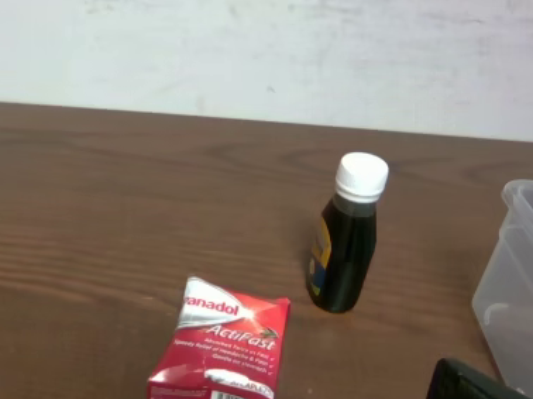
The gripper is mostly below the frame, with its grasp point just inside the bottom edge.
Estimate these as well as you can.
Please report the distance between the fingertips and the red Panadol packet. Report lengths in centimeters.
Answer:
15.5
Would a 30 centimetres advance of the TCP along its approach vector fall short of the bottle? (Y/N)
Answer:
N
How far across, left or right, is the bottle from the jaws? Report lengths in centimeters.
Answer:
right: 9.1
